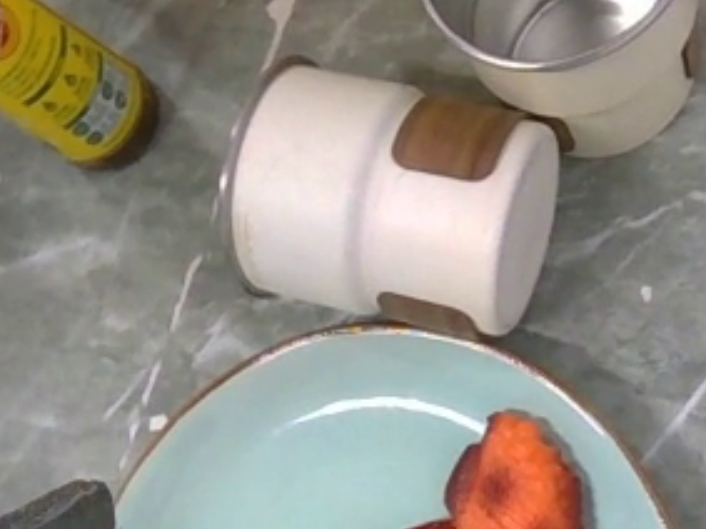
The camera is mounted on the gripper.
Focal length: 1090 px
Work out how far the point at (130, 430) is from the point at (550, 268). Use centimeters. The distance is about 16.3 cm.
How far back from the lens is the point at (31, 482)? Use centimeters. About 40.8 cm from the camera.
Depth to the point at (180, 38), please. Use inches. I'd say 17.2 in.
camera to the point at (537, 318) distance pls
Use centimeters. Estimated at 35.3 cm.
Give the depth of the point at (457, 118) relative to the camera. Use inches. The point at (457, 118) sits about 12.4 in away.
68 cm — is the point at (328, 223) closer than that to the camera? Yep
